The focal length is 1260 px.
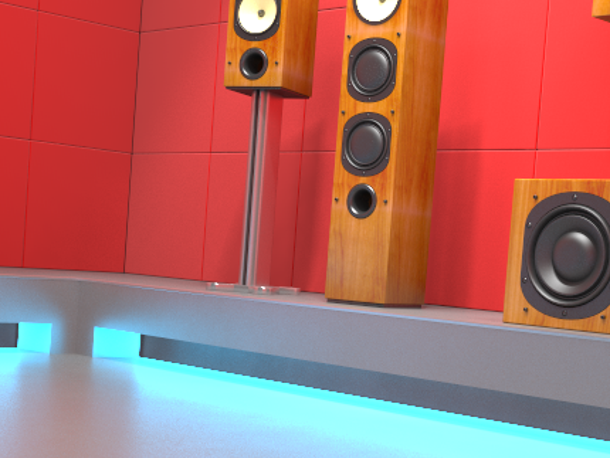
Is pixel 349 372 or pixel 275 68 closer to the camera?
pixel 349 372

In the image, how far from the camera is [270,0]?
13.0ft

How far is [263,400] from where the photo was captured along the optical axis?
323cm

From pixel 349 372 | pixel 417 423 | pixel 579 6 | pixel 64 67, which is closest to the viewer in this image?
pixel 417 423

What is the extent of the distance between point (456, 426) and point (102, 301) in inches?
57.7

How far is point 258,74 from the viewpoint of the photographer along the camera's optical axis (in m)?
3.95

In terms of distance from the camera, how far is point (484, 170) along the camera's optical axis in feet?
13.1

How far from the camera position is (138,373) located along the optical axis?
144 inches

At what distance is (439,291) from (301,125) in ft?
2.88

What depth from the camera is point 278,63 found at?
393 centimetres

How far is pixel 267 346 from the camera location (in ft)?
11.4

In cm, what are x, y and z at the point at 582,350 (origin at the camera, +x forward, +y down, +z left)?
(279, 27, -61)

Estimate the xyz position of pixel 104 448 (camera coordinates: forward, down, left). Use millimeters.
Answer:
(2285, 405, 370)

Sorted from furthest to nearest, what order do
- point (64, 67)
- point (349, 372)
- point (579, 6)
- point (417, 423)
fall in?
1. point (64, 67)
2. point (579, 6)
3. point (349, 372)
4. point (417, 423)

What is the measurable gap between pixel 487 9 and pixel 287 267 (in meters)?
1.18

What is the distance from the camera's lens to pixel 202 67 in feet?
16.3

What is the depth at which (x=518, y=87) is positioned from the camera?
3927 mm

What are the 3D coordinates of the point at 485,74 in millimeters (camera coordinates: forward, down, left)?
(4018, -481, -565)

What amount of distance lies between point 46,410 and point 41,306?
4.40 feet

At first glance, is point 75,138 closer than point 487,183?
No

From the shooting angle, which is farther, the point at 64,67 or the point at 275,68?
the point at 64,67

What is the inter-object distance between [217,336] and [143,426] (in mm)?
1034

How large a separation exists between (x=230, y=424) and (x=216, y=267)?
215 cm
